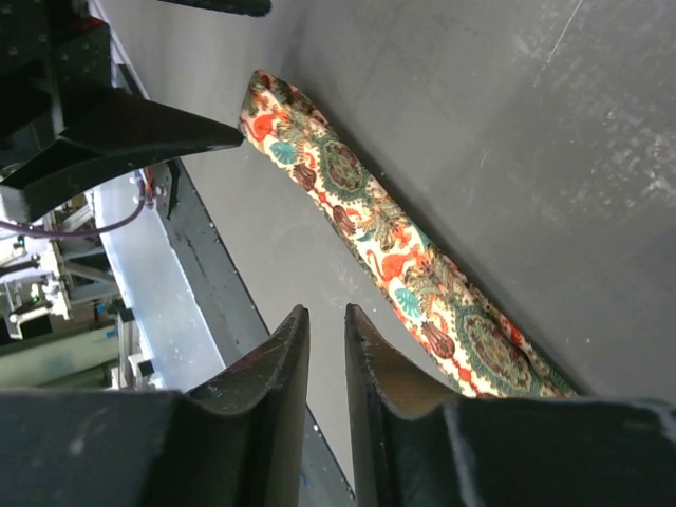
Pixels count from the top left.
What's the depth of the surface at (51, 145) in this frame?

Approx. 19.3 cm.

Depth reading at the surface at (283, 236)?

Approx. 28.2 cm.

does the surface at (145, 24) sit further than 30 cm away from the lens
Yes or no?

Yes.

